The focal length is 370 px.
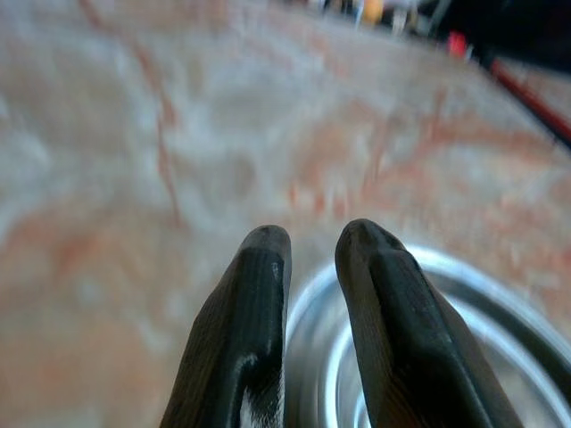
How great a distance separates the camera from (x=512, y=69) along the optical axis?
2.798 feet

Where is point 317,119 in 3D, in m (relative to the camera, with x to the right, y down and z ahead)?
(0.031, -0.102, 0.387)

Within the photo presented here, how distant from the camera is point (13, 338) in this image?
0.16 m

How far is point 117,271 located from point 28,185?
0.301 feet

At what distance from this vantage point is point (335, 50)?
576 mm

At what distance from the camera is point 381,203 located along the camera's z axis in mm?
309

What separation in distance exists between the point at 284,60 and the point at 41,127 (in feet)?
1.03

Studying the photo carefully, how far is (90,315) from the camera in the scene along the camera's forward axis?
18.1 cm

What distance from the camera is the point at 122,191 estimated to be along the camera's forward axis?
0.808 ft

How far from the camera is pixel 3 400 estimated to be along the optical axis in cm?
14.7

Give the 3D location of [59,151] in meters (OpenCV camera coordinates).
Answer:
(-0.166, -0.046, 0.259)

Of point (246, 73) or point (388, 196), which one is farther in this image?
point (246, 73)

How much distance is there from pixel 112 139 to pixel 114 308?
15.2cm

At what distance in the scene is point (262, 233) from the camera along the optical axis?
9.5 centimetres

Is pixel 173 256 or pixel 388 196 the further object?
pixel 388 196

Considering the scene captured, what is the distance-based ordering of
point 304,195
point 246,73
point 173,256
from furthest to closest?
point 246,73 > point 304,195 > point 173,256

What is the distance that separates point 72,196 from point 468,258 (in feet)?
0.96

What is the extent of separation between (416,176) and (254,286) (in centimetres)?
32.2

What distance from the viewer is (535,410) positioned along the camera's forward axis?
0.603ft

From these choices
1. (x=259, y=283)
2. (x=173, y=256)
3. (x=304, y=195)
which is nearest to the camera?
(x=259, y=283)

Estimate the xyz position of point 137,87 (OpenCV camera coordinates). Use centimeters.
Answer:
(-14.6, -12.2, 34.7)

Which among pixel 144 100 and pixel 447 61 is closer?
pixel 144 100

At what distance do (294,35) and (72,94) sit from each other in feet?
1.24
